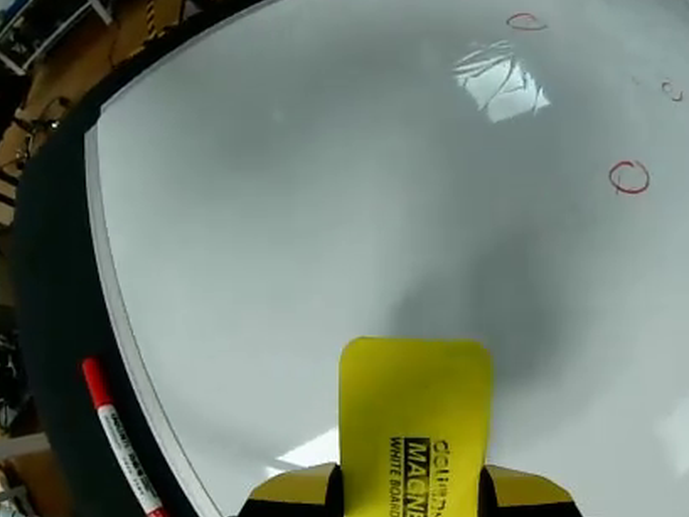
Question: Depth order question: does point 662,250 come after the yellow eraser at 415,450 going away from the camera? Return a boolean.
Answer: true

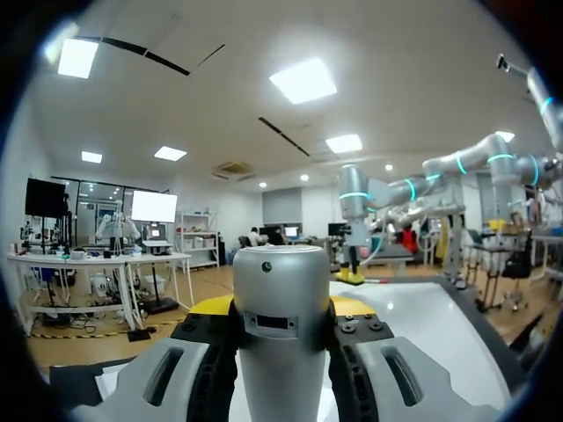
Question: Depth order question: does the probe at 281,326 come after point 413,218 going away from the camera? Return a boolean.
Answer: false

